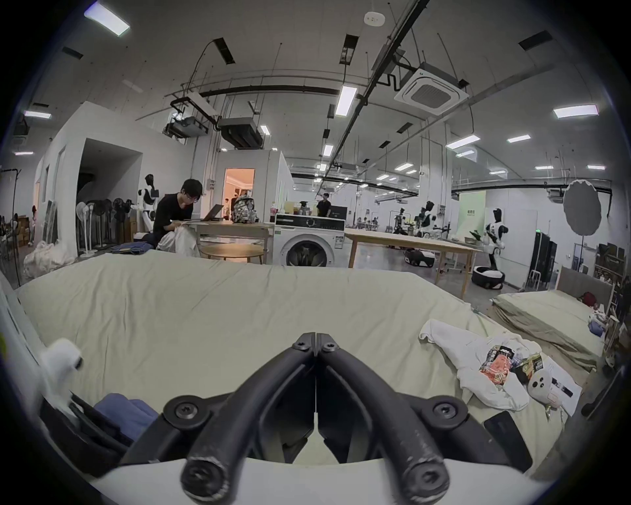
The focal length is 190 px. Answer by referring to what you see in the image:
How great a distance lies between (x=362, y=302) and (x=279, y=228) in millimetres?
1060

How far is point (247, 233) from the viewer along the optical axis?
163.2 centimetres

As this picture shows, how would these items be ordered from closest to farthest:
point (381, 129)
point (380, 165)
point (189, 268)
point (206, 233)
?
point (189, 268)
point (206, 233)
point (381, 129)
point (380, 165)

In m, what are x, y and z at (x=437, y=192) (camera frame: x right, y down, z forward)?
(4.327, -2.133, 5.511)

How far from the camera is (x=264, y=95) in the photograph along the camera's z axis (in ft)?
15.969

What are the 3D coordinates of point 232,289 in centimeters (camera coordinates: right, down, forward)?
(-30.0, 13.5, 62.6)

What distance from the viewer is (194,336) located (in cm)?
34.9

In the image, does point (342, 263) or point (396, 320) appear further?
point (342, 263)

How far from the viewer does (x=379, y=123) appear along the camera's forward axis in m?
6.325

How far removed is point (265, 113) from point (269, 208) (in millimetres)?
4186

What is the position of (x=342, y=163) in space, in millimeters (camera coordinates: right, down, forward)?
(1275, -4161, 8057)

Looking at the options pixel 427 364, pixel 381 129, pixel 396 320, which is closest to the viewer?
pixel 427 364

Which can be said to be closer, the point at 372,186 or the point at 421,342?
the point at 421,342

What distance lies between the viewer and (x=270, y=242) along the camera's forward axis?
1.676 meters

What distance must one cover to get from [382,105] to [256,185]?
5.393 metres

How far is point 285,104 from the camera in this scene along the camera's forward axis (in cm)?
554.4

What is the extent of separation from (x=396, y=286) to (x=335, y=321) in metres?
0.444

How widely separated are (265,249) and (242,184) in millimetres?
5816

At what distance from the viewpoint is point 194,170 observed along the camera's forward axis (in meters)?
5.009

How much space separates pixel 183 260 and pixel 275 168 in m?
5.968

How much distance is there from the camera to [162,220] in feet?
4.733

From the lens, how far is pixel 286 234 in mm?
1517
